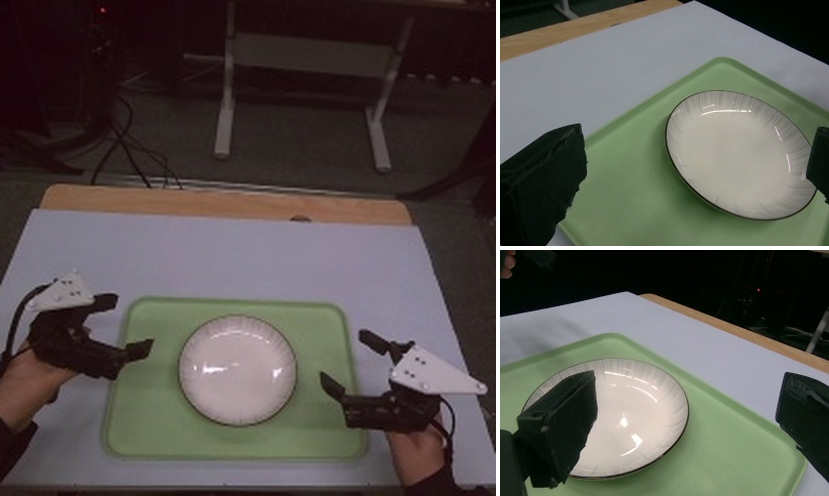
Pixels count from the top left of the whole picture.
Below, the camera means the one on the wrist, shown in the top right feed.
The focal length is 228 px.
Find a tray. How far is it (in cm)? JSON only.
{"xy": [631, 173], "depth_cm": 25.0}
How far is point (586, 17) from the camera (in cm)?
50.7
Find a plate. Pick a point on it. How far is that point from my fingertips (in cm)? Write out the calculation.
Where the fingertips would meet: at (694, 140), depth ~ 11.4 cm
Plate: at (738, 152), depth ~ 29.0 cm
Forward = object depth - fingertip depth = 29.0 - 11.4 = 17.6 cm
Right of the fingertips ~ 7.1 cm
Down from the fingertips ~ 2.6 cm
Straight-line distance = sqrt(forward**2 + right**2 + down**2) = sqrt(17.6**2 + 7.1**2 + 2.6**2) = 19.2 cm
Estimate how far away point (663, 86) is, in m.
0.363
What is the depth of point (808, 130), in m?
0.350
